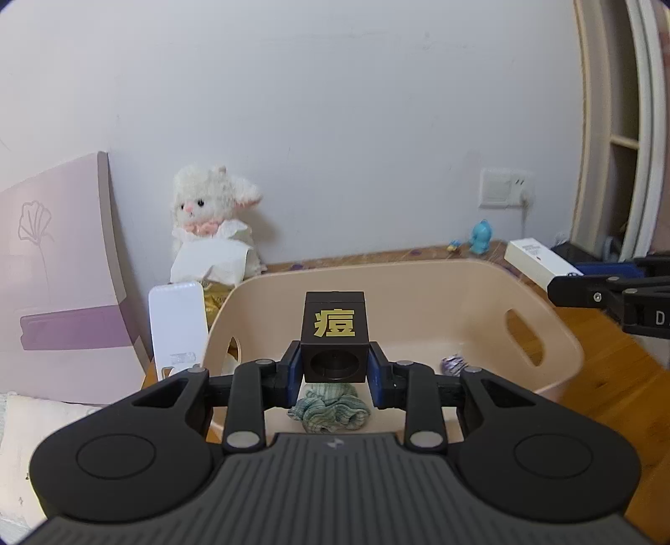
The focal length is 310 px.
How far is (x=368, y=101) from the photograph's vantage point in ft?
1.75

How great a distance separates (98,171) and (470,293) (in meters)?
0.65

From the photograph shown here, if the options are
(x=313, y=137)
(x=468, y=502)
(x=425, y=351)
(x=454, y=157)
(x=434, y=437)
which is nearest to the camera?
(x=468, y=502)

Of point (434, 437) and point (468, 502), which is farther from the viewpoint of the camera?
point (434, 437)

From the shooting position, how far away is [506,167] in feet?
2.12

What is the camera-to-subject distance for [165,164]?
50.8cm

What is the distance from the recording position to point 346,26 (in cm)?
45.6

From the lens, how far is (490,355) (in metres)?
0.34

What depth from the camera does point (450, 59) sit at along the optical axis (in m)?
0.51

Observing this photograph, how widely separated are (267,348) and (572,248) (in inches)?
35.56

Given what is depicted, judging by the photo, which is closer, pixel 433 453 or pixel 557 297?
pixel 433 453

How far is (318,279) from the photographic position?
1.117 feet

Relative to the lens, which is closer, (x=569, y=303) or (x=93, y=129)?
(x=569, y=303)

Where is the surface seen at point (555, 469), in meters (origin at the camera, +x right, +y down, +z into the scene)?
(0.044, 0.039, 0.041)

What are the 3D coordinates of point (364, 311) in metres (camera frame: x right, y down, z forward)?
(0.014, 0.019, 0.153)

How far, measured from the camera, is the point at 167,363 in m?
0.29

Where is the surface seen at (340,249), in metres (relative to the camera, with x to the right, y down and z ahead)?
(0.010, -0.049, 0.660)

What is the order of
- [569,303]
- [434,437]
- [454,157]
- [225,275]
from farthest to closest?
1. [454,157]
2. [225,275]
3. [569,303]
4. [434,437]

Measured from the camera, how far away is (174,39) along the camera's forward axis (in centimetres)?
40.2

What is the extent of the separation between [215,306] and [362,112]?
1.435 feet

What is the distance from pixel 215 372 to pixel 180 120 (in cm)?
48.0

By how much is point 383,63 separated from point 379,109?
0.322 feet

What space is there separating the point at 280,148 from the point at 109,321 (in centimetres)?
48.4
